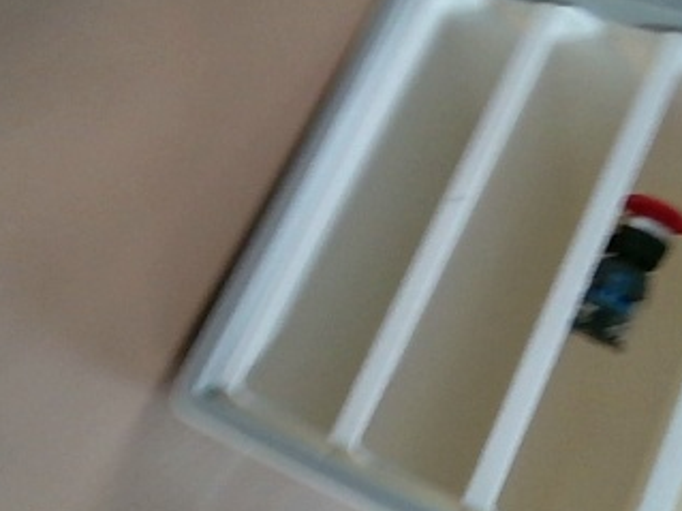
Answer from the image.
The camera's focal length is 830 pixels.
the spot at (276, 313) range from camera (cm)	42.2
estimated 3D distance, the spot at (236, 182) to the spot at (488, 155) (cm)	12.4
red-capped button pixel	(636, 270)
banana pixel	Not visible.
